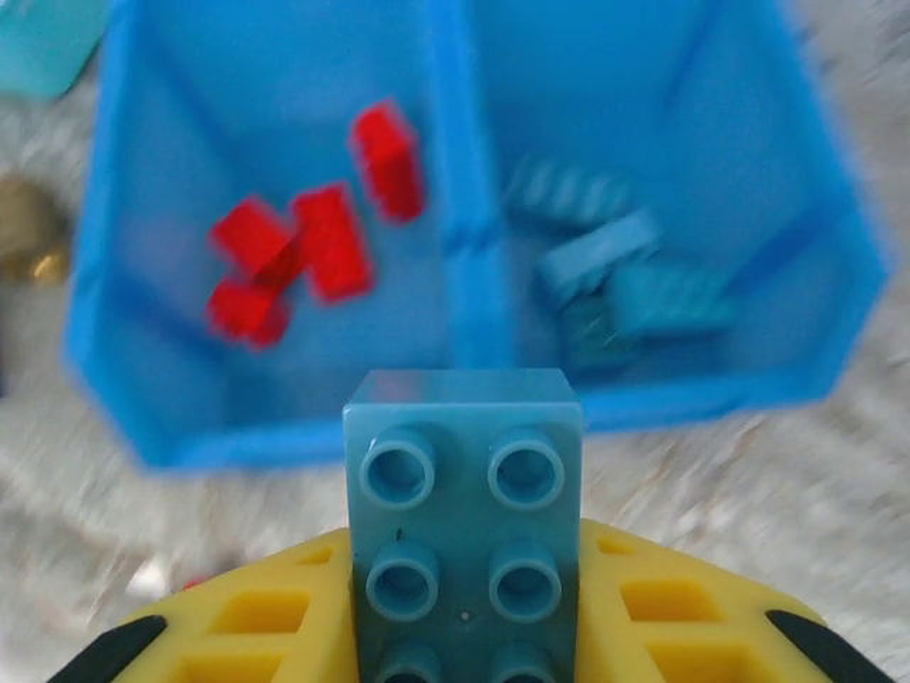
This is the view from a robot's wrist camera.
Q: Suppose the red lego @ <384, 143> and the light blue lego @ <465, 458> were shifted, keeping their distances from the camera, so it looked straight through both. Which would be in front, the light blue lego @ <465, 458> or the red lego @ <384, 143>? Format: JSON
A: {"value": "the light blue lego"}
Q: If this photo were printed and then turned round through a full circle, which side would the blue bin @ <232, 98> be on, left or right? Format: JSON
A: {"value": "left"}
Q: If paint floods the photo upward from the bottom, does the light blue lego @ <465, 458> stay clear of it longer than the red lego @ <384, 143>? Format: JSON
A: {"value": "no"}
